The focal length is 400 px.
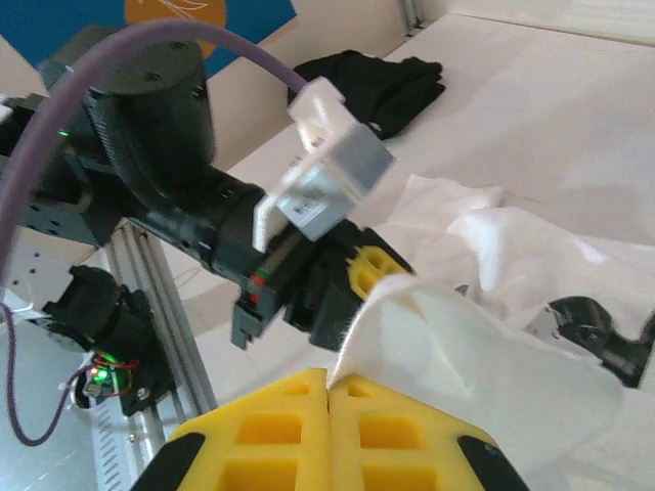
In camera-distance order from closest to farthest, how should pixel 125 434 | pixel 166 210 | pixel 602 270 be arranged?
1. pixel 166 210
2. pixel 602 270
3. pixel 125 434

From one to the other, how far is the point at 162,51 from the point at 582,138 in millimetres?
478

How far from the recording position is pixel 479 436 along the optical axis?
0.208ft

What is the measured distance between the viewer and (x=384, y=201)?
0.536m

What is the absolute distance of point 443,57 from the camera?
693 mm

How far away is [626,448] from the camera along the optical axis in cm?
27.8

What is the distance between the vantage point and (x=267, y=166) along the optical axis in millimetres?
698

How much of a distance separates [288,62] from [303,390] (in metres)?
0.795

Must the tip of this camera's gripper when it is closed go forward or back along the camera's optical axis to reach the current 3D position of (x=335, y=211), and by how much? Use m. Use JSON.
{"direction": "forward", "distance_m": 0.086}

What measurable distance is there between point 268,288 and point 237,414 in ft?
0.397

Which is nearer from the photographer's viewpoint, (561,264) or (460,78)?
(561,264)

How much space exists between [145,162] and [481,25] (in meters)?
0.723

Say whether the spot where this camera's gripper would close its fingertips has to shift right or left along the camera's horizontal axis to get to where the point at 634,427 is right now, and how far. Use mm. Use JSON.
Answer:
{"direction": "right", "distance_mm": 219}

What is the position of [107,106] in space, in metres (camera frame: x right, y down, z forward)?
(-0.093, -0.060, 0.171)

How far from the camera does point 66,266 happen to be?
0.441m

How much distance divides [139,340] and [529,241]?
473 millimetres

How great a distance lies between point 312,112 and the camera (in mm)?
177

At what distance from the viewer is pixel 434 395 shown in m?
0.120

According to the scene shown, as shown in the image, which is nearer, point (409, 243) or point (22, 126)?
point (22, 126)

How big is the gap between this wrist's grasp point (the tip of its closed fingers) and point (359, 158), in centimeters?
10.3

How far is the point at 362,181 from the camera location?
0.167 metres

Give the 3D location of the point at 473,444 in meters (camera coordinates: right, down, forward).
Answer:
(0.023, 0.030, 0.061)

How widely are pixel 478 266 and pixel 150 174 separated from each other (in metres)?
0.314

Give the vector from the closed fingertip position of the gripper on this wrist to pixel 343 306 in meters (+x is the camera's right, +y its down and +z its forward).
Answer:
(0.008, -0.003, 0.110)

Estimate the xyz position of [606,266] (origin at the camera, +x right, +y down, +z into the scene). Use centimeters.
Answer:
(25.9, 1.9, 36.8)

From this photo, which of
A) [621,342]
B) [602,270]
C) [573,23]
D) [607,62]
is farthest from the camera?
[573,23]

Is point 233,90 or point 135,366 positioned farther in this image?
point 233,90
